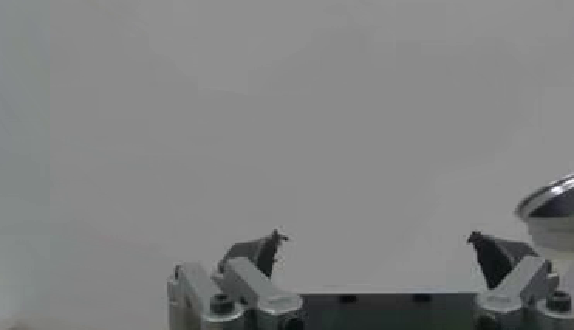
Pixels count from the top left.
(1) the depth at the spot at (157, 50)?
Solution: 0.632 meters.
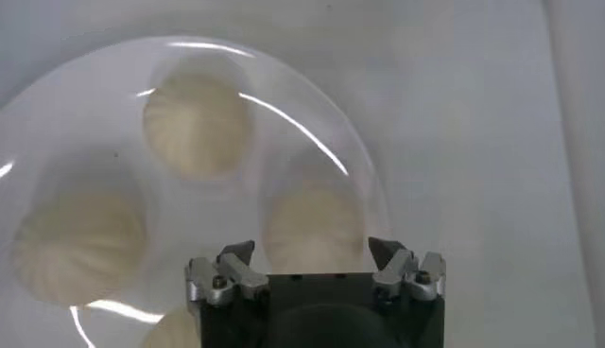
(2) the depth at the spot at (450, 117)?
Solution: 0.307 meters.
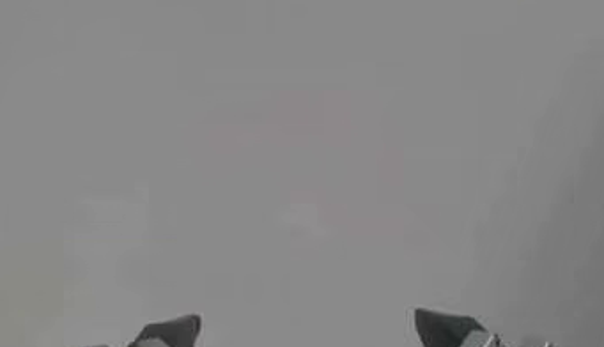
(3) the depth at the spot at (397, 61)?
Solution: 0.560 meters.
